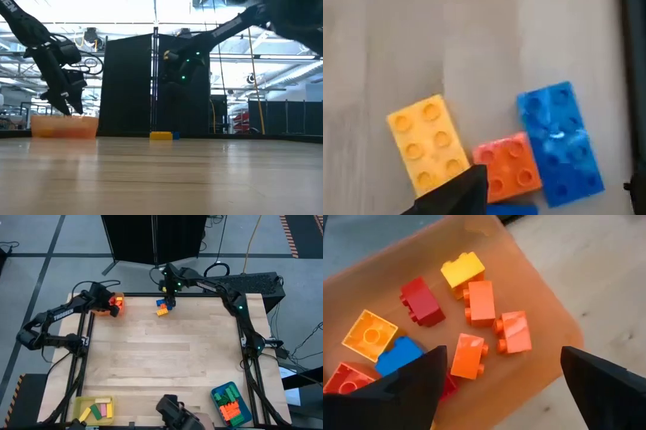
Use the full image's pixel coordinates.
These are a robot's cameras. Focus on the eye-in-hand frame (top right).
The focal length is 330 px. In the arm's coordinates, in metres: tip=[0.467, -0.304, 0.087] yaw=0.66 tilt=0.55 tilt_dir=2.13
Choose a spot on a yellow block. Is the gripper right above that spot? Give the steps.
Yellow block: pixel (429, 143)
Going straight down, the gripper lands at: (540, 178)
Error right in the picture ~ -0.059 m
Error up in the picture ~ 0.018 m
Picture right, in the arm's axes = (cos(yaw), sin(yaw)) = (cos(0.66), sin(0.66)) = (0.790, 0.613)
Picture up, in the arm's axes = (-sin(yaw), cos(yaw)) = (-0.613, 0.790)
Move = error right * picture right + error up * picture up = -0.059 * (0.790, 0.613) + 0.018 * (-0.613, 0.790) = (-0.058, -0.022) m
Target = tip + move = (0.467, -0.304) + (-0.058, -0.022) = (0.409, -0.326) m
Length of the move = sqrt((-0.058)**2 + (-0.022)**2) = 0.062 m
Lined up (within 0.02 m)? 0.062 >= 0.02, so no
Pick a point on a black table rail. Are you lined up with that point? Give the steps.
Black table rail: pixel (636, 59)
Going straight down, the gripper lands at: (540, 178)
Error right in the picture ~ 0.058 m
Error up in the picture ~ 0.069 m
Picture right, in the arm's axes = (cos(yaw), sin(yaw)) = (cos(0.66), sin(0.66)) = (0.790, 0.613)
Picture up, in the arm's axes = (-sin(yaw), cos(yaw)) = (-0.613, 0.790)
Move = error right * picture right + error up * picture up = 0.058 * (0.790, 0.613) + 0.069 * (-0.613, 0.790) = (0.004, 0.090) m
Target = tip + move = (0.467, -0.304) + (0.004, 0.090) = (0.471, -0.214) m
Length of the move = sqrt(0.004**2 + 0.090**2) = 0.090 m
Lined up (within 0.02 m)? 0.090 >= 0.02, so no
